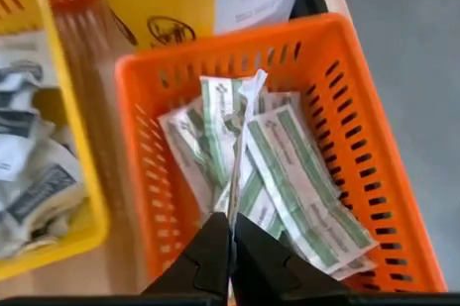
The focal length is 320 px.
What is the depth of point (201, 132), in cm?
16.9
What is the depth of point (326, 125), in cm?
17.5
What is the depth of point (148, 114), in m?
0.167
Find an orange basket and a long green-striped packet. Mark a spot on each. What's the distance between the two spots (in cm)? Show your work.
Orange basket: at (307, 51), depth ≈ 16.5 cm
Long green-striped packet: at (327, 233), depth ≈ 15.3 cm
Difference across the image ≈ 9.2 cm
Depth difference = 16.5 - 15.3 = 1.2 cm
Straight-line distance = sqrt(difference across the image^2 + depth difference^2) = sqrt(9.2^2 + 1.2^2) = 9.3 cm
